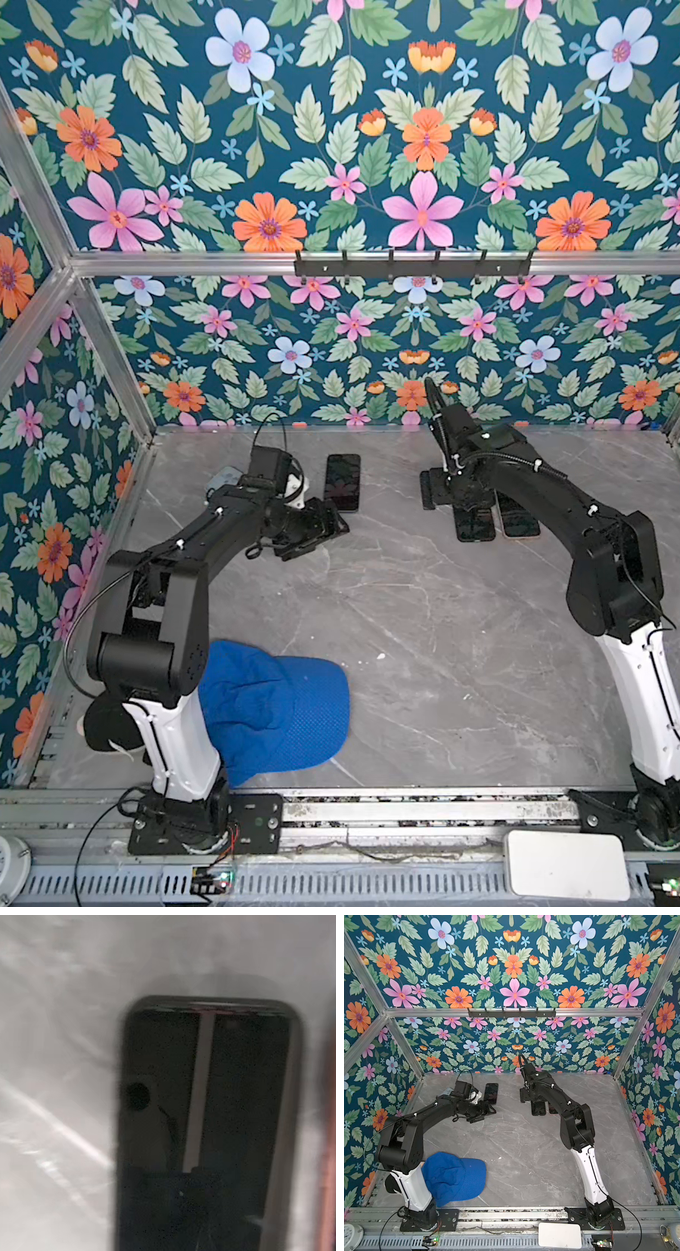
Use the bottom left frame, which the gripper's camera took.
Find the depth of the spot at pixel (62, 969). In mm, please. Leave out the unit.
166
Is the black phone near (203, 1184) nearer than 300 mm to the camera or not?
yes
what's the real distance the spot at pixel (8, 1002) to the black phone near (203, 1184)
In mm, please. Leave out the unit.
112
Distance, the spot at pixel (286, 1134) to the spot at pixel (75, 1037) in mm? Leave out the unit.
97
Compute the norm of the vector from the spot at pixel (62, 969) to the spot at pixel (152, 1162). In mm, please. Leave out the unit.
88
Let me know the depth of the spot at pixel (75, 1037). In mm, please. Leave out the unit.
164
